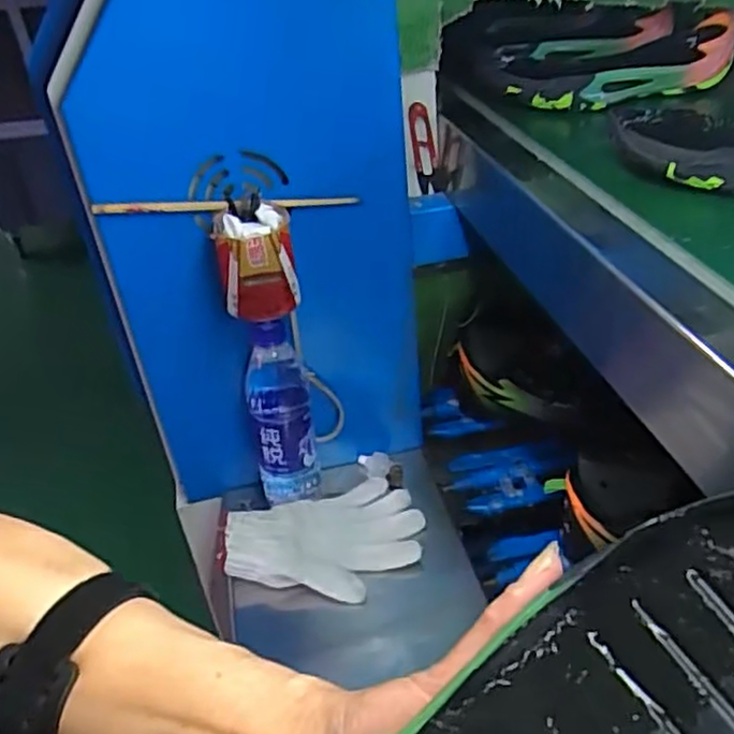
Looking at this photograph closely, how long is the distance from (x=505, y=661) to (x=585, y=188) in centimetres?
37.6

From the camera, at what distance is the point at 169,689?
29.0 centimetres

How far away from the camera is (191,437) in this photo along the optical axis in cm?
79.7

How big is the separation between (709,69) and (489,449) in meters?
0.480

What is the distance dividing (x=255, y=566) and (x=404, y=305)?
0.985 feet

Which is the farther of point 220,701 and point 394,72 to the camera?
point 394,72

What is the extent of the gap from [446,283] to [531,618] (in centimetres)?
57.0

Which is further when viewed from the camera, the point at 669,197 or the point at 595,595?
the point at 669,197

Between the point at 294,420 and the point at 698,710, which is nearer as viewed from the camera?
the point at 698,710

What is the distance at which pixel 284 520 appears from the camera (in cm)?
73.4

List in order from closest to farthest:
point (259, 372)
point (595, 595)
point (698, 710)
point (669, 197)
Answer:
point (698, 710) → point (595, 595) → point (669, 197) → point (259, 372)

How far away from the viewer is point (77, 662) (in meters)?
0.300

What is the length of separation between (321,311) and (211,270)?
0.498 ft

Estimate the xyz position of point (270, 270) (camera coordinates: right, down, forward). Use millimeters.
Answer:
(-81, -82, 610)

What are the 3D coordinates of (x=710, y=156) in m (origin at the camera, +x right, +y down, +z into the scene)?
(0.231, -0.142, 0.463)

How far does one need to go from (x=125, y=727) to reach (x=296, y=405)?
1.561 feet

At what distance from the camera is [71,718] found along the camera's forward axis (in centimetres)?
29.7

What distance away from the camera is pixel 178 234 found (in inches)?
25.55

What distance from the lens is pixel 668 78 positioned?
647 mm

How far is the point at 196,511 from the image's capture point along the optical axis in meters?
0.830

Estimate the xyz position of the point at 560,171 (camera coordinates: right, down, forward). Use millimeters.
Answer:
(152, -154, 545)

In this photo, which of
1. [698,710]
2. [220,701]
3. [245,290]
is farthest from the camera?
[245,290]

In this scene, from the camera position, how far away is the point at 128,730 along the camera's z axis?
0.288 meters
